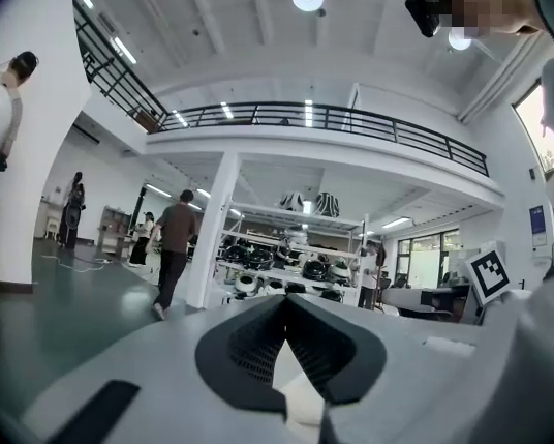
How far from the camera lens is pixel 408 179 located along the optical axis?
6.082 feet

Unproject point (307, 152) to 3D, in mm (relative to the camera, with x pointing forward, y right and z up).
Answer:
(2054, 425, 981)

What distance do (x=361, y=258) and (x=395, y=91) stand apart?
394.7 cm

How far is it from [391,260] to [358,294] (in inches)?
205.77

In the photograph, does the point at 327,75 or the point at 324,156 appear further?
the point at 327,75

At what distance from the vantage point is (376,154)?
6.201ft

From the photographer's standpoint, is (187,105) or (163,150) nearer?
(163,150)

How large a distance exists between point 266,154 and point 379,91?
3285 millimetres

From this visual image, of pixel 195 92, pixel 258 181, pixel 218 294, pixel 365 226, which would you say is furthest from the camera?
pixel 195 92

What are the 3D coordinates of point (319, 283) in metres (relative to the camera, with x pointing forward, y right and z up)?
(1.861, 0.532, -0.774)

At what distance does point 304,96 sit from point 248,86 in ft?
6.725

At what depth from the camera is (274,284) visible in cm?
212.1

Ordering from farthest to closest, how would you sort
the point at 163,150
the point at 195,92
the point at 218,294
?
1. the point at 195,92
2. the point at 163,150
3. the point at 218,294

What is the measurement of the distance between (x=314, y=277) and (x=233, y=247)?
123.8 centimetres

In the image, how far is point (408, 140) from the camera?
83.33 inches

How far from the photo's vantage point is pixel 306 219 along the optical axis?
2221 millimetres

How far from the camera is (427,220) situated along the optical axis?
378.5 cm

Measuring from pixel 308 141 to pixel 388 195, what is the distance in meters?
2.244

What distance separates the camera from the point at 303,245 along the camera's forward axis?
6.439ft

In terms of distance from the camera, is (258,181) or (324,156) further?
(258,181)

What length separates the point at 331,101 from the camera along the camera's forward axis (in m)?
4.390

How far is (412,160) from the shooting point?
1.790m

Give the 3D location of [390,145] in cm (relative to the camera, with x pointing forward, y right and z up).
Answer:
(181.1, 165.5, 111.8)
